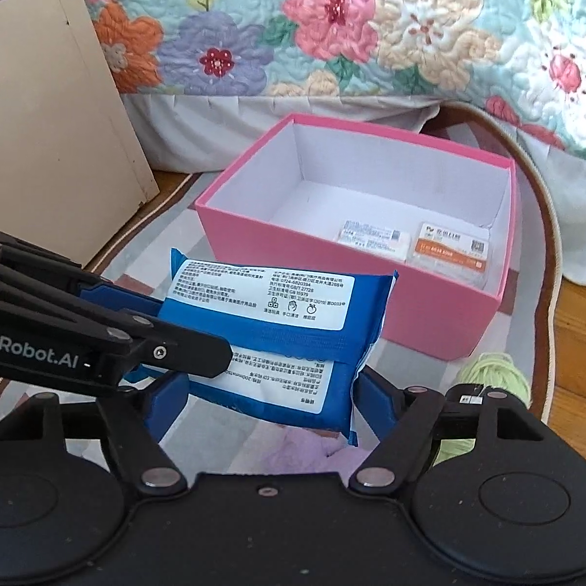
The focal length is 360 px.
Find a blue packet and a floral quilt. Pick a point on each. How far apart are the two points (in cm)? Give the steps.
Blue packet: pixel (302, 333), depth ≈ 14.4 cm
Floral quilt: pixel (359, 16), depth ≈ 33.3 cm
Gap across the image ≈ 35.6 cm
Depth gap = 33.3 − 14.4 = 18.9 cm
Straight-line distance = √(gap across the image² + depth gap²) = √(35.6² + 18.9²) = 40.3 cm
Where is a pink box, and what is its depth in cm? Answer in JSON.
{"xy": [281, 206], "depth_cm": 48.2}
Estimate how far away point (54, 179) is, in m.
0.392
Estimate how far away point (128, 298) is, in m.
0.167
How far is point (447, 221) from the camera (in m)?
0.416
